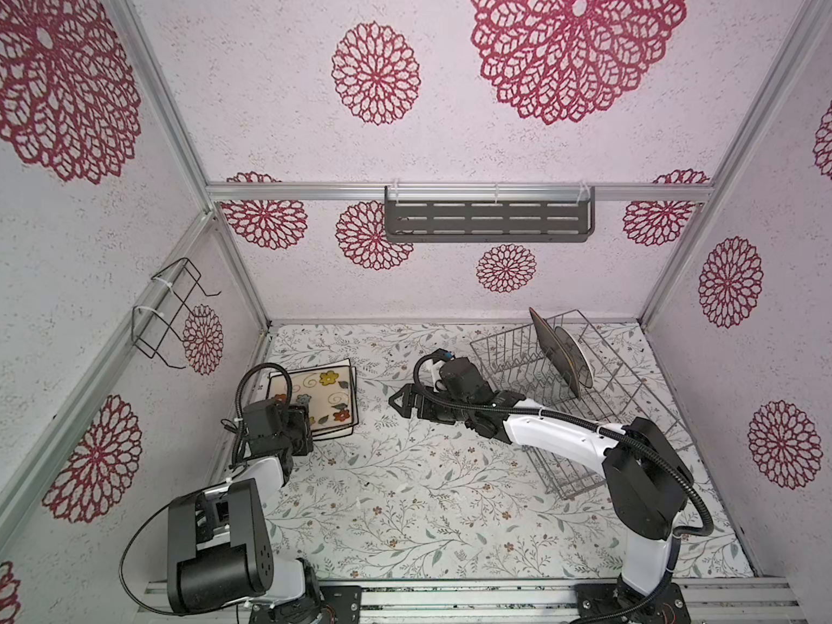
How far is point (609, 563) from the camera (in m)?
0.81
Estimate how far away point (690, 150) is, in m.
0.90
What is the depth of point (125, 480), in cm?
73.0
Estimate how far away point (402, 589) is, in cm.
78.8
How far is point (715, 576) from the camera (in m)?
0.80
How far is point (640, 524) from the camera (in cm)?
50.8
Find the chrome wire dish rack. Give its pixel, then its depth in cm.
(560, 362), 106.2 cm
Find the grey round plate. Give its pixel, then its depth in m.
(577, 355), 0.935 m
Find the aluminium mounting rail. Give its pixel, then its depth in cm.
(612, 605), 75.5 cm
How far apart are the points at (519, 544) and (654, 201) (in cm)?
86.9
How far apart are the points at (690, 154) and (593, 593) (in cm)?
95.3
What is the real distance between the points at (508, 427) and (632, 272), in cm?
77.2
